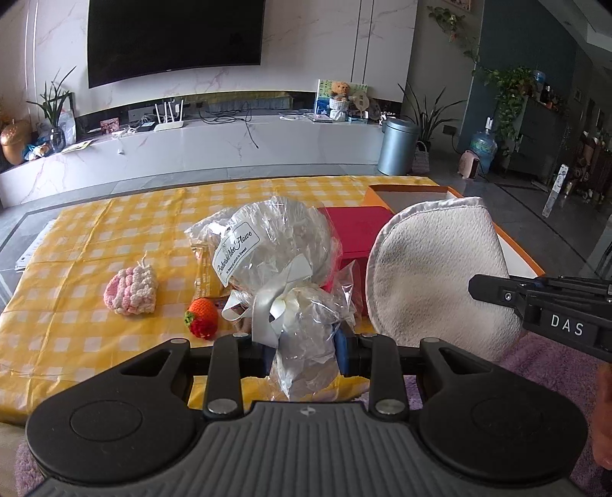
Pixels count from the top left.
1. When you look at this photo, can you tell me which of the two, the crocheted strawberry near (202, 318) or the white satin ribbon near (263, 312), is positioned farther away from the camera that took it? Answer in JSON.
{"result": "crocheted strawberry"}
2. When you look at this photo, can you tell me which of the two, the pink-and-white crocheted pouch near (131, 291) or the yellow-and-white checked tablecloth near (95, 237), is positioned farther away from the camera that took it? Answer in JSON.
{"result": "yellow-and-white checked tablecloth"}
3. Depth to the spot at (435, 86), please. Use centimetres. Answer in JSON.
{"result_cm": 199.7}
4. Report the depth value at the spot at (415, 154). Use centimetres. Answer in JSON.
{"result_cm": 190.0}
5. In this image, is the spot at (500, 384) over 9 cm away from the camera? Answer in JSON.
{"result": false}
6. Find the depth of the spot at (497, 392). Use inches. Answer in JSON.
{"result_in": 2.2}
